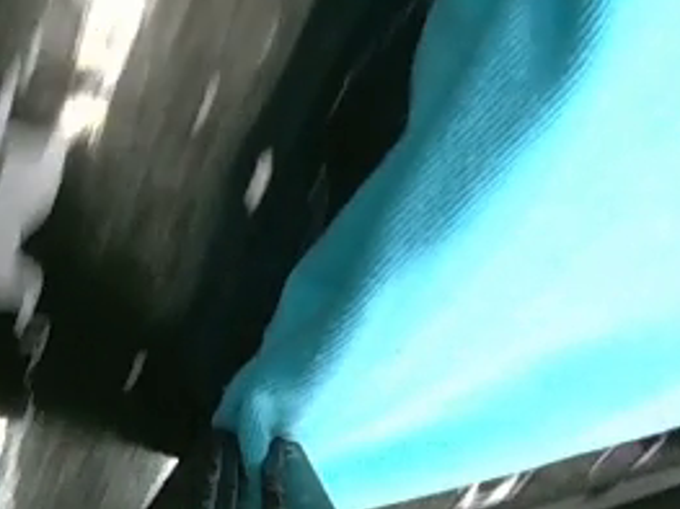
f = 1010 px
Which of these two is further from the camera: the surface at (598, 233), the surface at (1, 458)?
the surface at (598, 233)

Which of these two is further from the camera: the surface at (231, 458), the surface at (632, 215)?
the surface at (632, 215)

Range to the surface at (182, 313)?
5.1 inches

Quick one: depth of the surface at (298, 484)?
4.7 inches

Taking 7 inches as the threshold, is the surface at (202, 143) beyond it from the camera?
nope

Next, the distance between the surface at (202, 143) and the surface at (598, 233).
2.8 inches

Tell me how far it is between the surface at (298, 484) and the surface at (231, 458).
0.7 inches

